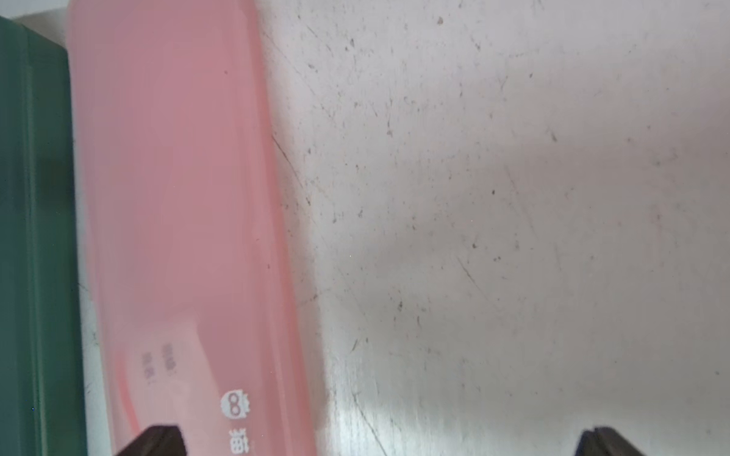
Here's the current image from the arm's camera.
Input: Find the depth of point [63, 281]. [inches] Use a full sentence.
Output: Point [63, 281] has a depth from the camera of 7.2 inches.
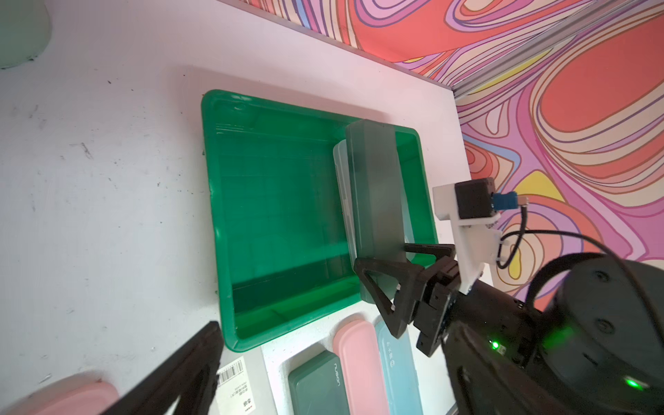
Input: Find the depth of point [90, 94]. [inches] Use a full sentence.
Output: Point [90, 94] has a depth from the camera of 9.1 inches.
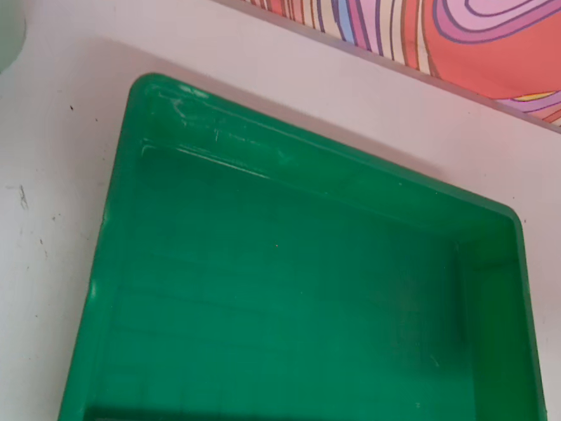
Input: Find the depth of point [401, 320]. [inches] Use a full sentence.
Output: Point [401, 320] has a depth from the camera of 15.2 inches.
